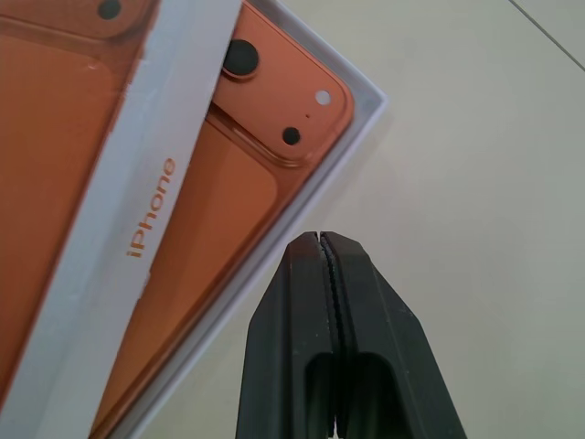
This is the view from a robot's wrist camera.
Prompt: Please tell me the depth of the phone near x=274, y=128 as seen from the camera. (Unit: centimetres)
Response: Roughly 12.9cm

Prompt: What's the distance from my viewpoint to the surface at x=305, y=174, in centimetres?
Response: Roughly 13.5cm

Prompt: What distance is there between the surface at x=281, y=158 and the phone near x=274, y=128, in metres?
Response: Roughly 0.011m

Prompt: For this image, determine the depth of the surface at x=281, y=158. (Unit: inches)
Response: Roughly 5.1in

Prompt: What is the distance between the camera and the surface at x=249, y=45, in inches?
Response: Roughly 5.1in

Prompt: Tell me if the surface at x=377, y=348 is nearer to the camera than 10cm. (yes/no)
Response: Yes

